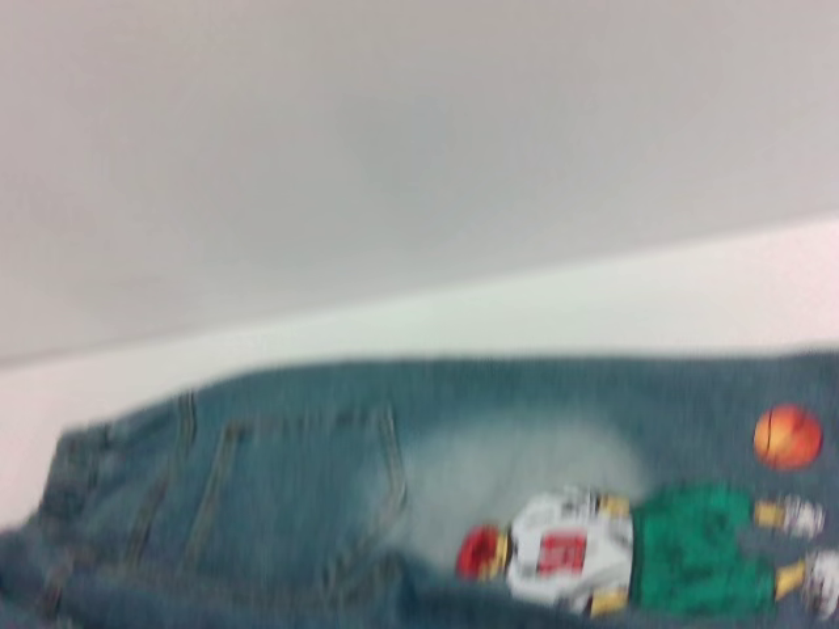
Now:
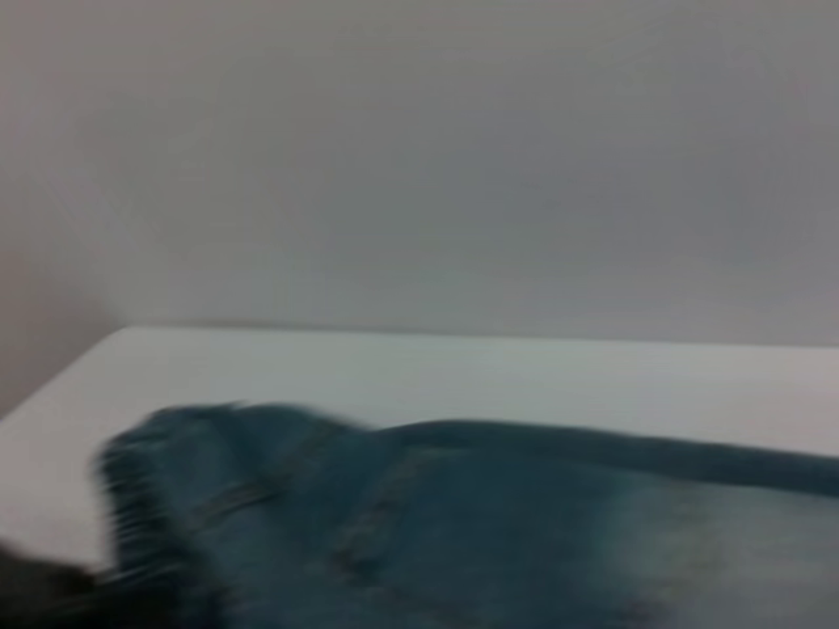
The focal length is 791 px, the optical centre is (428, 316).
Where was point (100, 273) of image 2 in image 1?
out of view
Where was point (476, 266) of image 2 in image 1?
[230, 265]
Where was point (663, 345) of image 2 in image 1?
[388, 297]
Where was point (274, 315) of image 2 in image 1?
[57, 339]
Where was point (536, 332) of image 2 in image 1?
[292, 307]
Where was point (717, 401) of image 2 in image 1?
[428, 331]
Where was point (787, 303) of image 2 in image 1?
[459, 251]
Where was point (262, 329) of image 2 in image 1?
[48, 354]
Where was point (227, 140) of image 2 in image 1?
out of view
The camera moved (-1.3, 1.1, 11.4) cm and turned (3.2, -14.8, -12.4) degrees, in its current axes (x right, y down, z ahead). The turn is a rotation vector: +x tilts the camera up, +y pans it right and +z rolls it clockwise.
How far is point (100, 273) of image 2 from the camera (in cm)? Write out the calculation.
In image 1: out of view, so can't triangulate
Depth by eye ≈ 66.8 cm
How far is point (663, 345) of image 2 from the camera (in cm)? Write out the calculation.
In image 1: (388, 297)
Lens distortion: small
Corrected for the turn = (388, 297) rotated by (-3.2, 14.8, 12.4) degrees = (594, 355)
Shift in x = 594 - 663 = -69 px
Pixels from centre = 594 - 428 = 166 px
Depth = (focal length · move right - pixels from centre · move ahead) / shift = (791 · (-1.3) - 166 · 11.4) / (-69) = (-1028.3 - 1892.4) / (-69) = -2920.7 / (-69) = 42.3 cm
